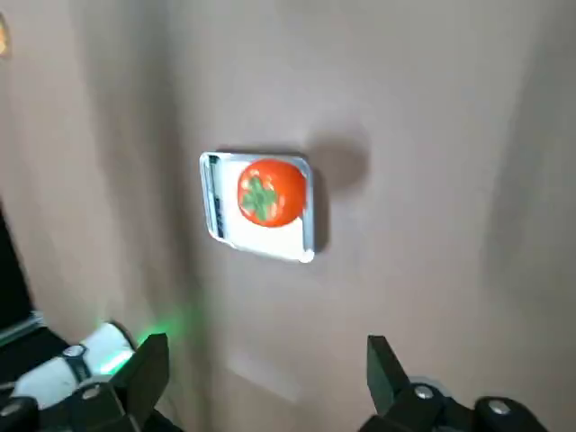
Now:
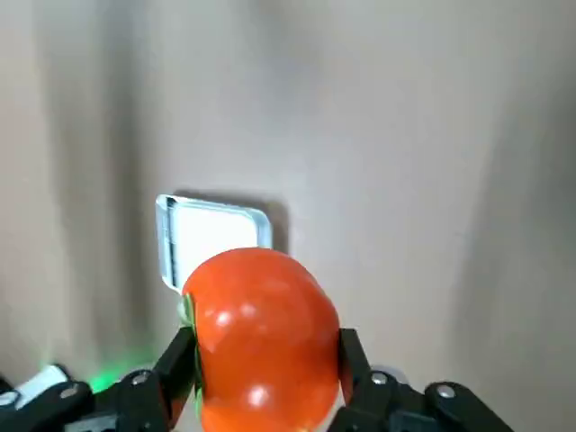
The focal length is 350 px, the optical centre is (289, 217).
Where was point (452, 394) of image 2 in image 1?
on the gripper
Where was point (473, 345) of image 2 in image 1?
[510, 265]
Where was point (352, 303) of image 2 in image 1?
[392, 238]
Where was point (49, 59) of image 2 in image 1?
[84, 33]
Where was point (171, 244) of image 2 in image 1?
[216, 199]
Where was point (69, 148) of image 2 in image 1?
[110, 119]
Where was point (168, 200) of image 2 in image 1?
[211, 157]
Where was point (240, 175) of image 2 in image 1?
[279, 126]
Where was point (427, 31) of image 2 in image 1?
out of view
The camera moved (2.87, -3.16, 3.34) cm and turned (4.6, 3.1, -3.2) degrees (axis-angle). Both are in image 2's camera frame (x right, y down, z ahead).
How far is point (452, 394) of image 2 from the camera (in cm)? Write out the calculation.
Same point in image 1: it moves with the camera, so can't triangulate
Depth ≈ 9.5 cm
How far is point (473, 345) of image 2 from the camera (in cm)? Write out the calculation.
Same point in image 1: (510, 265)
Lens distortion: small
Without the rotation = (510, 265) rotated by (-4.6, -3.1, 3.2) degrees = (484, 304)
Parallax in y = 304 - 345 = -41 px
Pixels from centre = 304 - 217 = 87 px
Depth = (focal length · move down - pixels from centre · move ahead) / parallax = (350 · (-3.16) - 87 · 3.34) / (-41) = (-1106 - 290.58) / (-41) = -1396.58 / (-41) = 34.1 cm
